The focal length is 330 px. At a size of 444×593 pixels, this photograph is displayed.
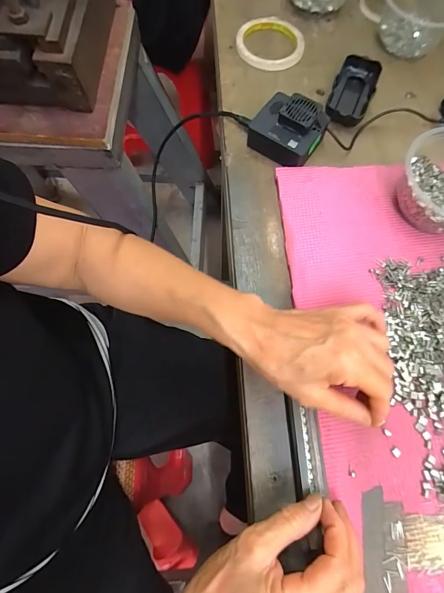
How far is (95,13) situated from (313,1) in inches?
12.48

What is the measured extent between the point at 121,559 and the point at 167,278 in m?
0.41

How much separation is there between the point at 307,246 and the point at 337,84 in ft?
0.78

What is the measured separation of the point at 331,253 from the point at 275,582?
0.28 m

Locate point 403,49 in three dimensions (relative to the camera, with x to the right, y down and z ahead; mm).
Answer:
(263, -358, 447)

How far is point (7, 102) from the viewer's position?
1.490 feet

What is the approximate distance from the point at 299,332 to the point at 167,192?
3.428ft

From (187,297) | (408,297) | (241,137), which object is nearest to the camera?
(187,297)

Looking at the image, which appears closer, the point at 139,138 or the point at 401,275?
the point at 401,275

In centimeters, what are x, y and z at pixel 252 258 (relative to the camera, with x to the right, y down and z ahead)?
(3.4, -4.3, 36.4)

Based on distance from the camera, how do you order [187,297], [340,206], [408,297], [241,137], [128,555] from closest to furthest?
[187,297] < [408,297] < [340,206] < [241,137] < [128,555]

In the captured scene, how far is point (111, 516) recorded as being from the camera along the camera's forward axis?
494 millimetres

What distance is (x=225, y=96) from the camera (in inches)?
16.62

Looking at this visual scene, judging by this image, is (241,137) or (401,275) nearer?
(401,275)

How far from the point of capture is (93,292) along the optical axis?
1.106 feet

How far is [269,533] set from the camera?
0.25 meters

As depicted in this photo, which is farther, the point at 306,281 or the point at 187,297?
the point at 306,281

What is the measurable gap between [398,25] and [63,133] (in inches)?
20.08

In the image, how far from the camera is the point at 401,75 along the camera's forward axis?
1.459 ft

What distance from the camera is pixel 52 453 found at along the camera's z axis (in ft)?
1.07

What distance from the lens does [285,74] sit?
1.462 ft

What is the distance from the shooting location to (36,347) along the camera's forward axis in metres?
0.30

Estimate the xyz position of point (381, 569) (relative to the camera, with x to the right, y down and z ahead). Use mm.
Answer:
(129, 219, 276)
